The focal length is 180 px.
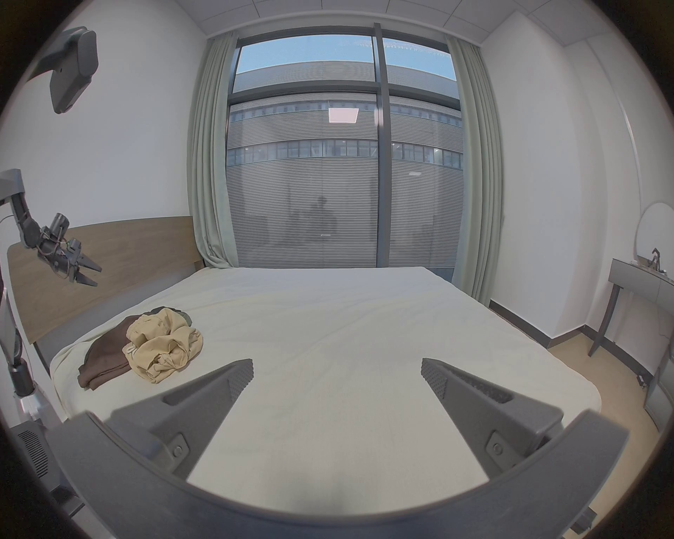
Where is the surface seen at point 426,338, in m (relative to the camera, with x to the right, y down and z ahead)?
(0.307, 0.229, 0.562)

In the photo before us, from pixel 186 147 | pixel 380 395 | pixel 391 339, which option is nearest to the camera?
pixel 380 395

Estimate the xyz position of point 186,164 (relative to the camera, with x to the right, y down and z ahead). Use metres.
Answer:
(-1.278, -0.905, 1.153)

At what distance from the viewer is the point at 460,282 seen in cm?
136.9

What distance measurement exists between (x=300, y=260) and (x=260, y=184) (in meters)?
0.76

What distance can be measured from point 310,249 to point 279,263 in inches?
12.43

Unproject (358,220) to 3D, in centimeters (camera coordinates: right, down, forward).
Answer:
(19.5, -43.0, 154.1)

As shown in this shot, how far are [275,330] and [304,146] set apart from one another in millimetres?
1457

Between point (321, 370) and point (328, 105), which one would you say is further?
point (328, 105)

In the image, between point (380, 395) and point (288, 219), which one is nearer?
point (380, 395)

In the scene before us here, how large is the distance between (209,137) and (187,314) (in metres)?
1.43

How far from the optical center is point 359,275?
1246 mm

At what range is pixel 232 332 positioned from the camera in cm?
60.2

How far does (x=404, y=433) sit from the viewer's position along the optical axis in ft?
0.89

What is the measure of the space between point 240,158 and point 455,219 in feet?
6.54

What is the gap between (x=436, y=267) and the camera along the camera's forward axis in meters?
1.54

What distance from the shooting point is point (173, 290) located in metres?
0.92

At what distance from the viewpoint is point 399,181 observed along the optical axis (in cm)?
136.2

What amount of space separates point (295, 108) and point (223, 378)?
189.3cm

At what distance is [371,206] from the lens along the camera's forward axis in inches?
59.39

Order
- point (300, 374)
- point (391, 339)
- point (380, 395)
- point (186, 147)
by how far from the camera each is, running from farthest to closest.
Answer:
1. point (186, 147)
2. point (391, 339)
3. point (300, 374)
4. point (380, 395)

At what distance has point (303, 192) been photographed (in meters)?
1.47

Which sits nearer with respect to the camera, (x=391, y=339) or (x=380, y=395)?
(x=380, y=395)
